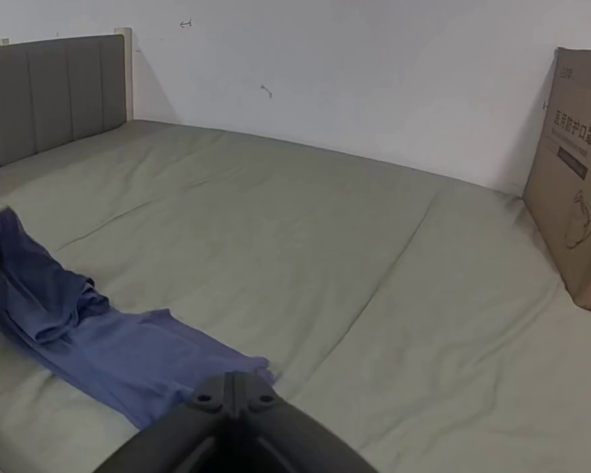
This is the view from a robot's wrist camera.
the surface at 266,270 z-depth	618 mm
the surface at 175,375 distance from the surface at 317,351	194 mm
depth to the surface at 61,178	837 mm
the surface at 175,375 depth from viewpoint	354 mm
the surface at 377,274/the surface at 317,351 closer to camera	The surface at 317,351
